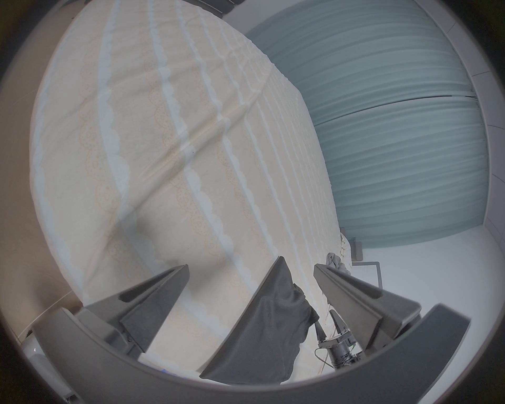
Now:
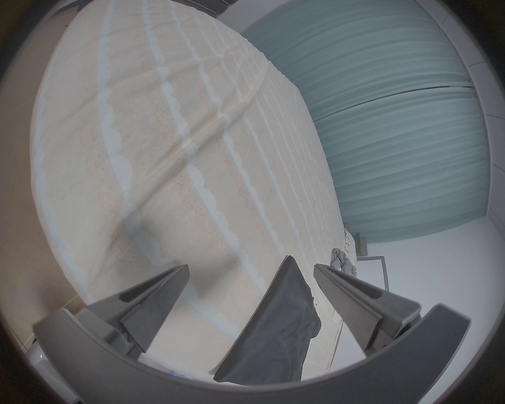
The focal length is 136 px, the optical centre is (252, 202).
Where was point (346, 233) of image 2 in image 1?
[342, 237]
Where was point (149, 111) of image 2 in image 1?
[149, 112]
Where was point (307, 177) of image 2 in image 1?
[304, 181]
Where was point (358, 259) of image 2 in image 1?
[353, 264]
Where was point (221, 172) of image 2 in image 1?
[218, 175]
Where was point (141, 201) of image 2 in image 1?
[137, 203]
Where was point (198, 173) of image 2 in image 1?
[195, 176]
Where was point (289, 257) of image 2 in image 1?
[280, 259]
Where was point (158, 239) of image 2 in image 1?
[154, 240]
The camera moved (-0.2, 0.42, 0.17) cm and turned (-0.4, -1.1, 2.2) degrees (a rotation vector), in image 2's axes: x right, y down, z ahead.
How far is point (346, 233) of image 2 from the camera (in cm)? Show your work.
In image 1: (342, 237)
Lens distortion: too large to triangulate
Depth by eye ≈ 128.4 cm
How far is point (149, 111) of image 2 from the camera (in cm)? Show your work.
In image 1: (149, 112)
Lens distortion: too large to triangulate
Depth by eye ≈ 10.0 cm
